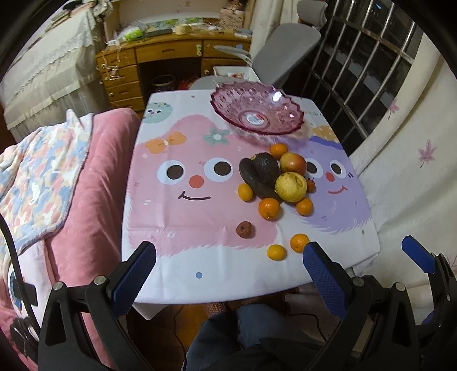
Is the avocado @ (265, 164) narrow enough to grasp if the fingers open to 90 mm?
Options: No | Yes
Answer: Yes
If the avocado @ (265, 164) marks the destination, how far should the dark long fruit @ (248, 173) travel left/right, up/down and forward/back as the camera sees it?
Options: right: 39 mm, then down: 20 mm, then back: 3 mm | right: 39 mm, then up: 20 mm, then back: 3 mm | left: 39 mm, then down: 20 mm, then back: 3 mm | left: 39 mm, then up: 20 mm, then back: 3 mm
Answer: right: 39 mm, then up: 20 mm, then back: 3 mm
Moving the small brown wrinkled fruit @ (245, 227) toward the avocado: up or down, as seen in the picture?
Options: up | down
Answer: up
